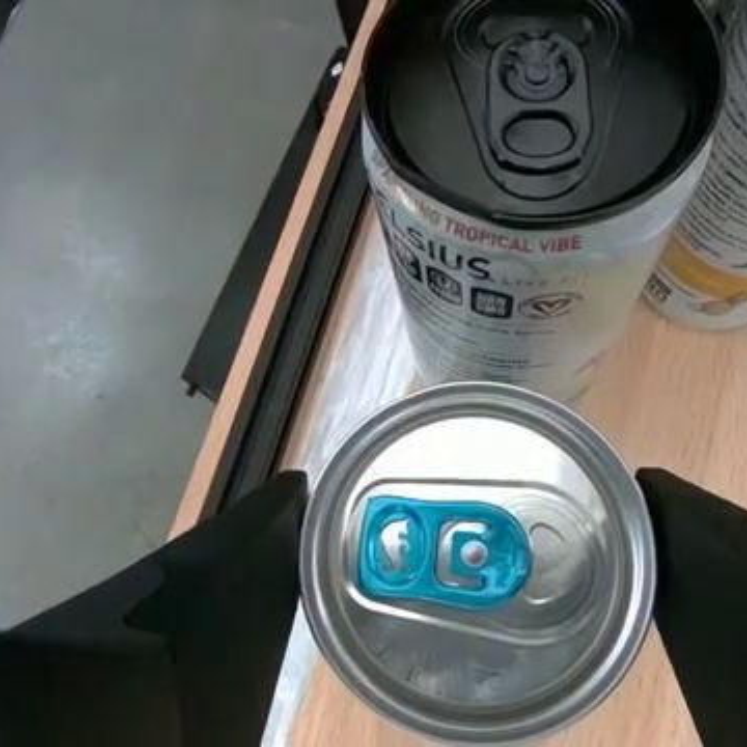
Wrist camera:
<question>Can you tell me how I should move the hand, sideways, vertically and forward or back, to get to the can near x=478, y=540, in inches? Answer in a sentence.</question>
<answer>In gripper coordinates, the offset from the fingertips to the can near x=478, y=540 is 0.1 inches right, 0.0 inches down and 0.5 inches back.</answer>
